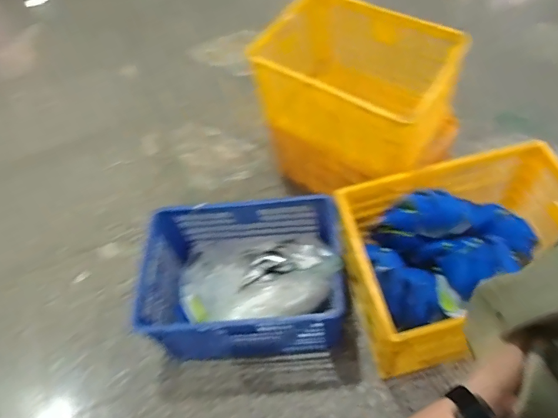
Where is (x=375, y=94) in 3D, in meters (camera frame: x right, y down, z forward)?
(0.395, -0.470, 1.714)

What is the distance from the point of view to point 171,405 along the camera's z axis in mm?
1389

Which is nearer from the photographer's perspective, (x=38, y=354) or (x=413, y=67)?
(x=413, y=67)

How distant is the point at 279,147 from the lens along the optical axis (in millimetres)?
1697

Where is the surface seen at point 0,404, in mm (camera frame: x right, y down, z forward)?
(-983, 696, 1594)

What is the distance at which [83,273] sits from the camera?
5.906ft

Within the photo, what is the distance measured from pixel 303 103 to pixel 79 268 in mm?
1158

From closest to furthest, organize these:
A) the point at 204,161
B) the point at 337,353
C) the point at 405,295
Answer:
the point at 405,295
the point at 337,353
the point at 204,161

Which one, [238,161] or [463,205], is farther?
[238,161]

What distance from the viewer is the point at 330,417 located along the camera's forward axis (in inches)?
51.41

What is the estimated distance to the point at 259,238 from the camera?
1568 mm

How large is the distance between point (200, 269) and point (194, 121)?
82.6 centimetres

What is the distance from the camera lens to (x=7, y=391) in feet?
5.290

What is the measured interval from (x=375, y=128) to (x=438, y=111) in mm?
313

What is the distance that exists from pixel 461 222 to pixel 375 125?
1.313 ft

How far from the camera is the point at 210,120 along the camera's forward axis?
2075 mm

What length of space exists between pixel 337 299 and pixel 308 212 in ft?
1.120

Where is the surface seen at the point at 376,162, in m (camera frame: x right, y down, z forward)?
(0.322, -0.155, 1.390)

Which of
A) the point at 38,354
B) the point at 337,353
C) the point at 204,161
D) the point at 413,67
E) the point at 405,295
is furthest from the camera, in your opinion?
the point at 204,161

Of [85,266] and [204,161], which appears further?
[204,161]

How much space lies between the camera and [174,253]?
4.980 ft

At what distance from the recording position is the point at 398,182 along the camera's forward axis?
4.359 ft

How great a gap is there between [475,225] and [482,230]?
0.026 m
